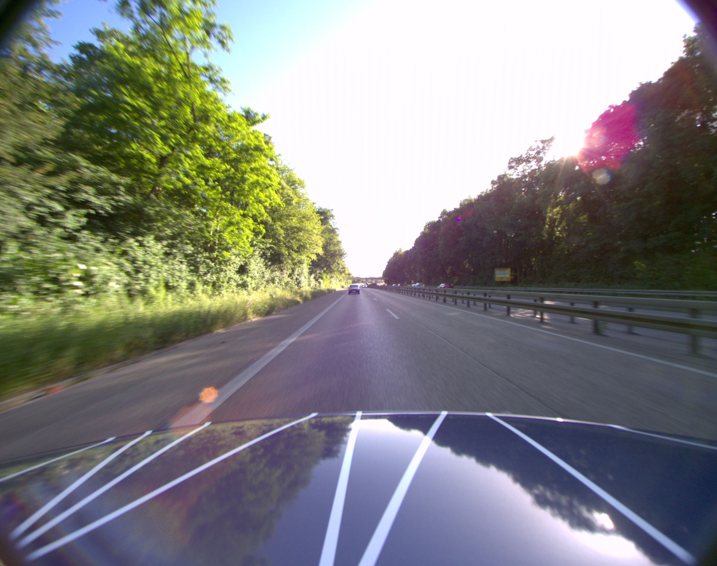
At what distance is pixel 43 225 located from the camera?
7701 mm

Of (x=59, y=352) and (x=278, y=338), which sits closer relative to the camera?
(x=59, y=352)

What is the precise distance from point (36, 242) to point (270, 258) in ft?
60.5

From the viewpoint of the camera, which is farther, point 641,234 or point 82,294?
point 641,234

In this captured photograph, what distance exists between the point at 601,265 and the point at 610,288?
3.65 meters

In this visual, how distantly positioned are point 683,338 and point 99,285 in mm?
14787

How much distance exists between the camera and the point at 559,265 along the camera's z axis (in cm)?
3107

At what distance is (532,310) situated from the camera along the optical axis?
29.6 feet

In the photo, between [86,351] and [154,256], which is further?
[154,256]

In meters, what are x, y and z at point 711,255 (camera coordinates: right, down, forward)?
(23.83, -2.07, 17.07)

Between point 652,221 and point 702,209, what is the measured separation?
2.90 meters

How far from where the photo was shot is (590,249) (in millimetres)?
25523

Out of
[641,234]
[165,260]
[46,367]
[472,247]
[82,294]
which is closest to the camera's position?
[46,367]

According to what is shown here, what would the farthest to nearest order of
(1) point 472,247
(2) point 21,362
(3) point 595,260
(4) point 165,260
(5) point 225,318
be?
1. (1) point 472,247
2. (3) point 595,260
3. (4) point 165,260
4. (5) point 225,318
5. (2) point 21,362

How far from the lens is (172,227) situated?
39.1 feet

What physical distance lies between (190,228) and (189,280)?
2.74m

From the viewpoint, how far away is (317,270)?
4811 cm

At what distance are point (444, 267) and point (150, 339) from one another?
70.7 meters

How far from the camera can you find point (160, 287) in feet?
35.3

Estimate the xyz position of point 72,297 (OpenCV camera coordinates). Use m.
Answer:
(-8.51, 0.34, 7.45)

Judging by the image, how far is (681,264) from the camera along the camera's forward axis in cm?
1821

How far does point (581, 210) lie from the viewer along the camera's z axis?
25.8 metres

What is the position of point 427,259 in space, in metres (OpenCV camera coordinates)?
(18.19, -7.14, 67.74)
